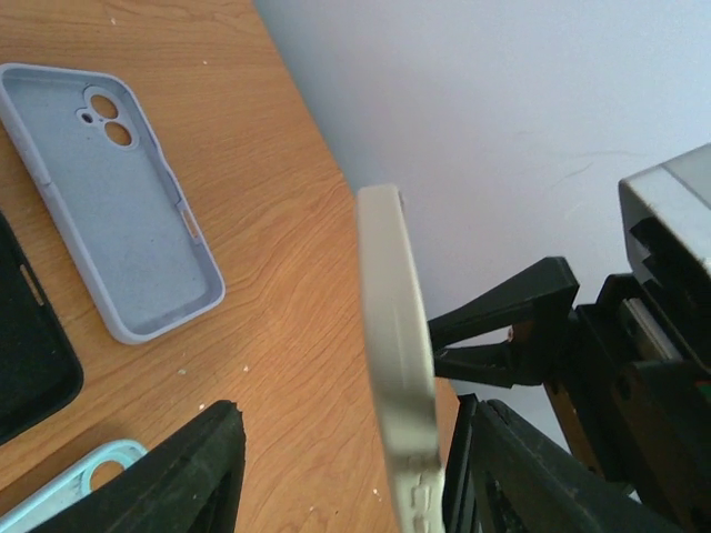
Q: I need to know which is nearer the camera, point (41, 429) or point (461, 444).
A: point (41, 429)
Q: At what distance from the camera does point (479, 376) appear in centimetres?
A: 19.0cm
Q: Depth of point (553, 213) from the viewer in centimetres?
A: 48.4cm
